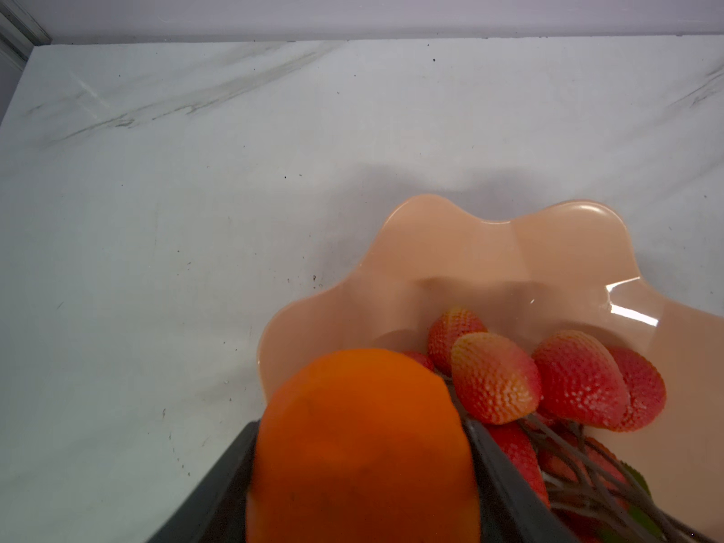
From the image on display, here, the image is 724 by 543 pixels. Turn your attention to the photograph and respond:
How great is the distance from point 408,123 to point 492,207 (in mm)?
97

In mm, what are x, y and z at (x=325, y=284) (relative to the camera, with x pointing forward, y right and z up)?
(224, -26, -9)

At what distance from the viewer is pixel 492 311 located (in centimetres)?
19.3

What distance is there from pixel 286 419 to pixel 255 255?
172mm

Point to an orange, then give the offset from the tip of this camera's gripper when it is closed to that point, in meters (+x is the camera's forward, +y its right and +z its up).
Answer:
(361, 447), offset (-0.022, -0.001, 0.011)

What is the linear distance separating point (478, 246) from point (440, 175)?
0.284 ft

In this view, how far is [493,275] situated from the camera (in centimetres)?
18.6

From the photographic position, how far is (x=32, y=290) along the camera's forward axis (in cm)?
23.5

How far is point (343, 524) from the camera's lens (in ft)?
0.223

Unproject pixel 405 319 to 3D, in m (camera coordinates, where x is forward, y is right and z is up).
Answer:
(0.191, 0.027, -0.028)

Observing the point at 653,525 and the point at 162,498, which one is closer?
the point at 653,525

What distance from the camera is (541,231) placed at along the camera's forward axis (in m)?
0.169

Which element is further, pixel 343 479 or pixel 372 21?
pixel 372 21

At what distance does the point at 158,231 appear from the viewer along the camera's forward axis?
0.243m

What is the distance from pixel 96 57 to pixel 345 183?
0.282m

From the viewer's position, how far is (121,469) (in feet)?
0.647

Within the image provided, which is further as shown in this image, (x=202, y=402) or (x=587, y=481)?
(x=202, y=402)

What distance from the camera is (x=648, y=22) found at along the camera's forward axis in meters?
0.292
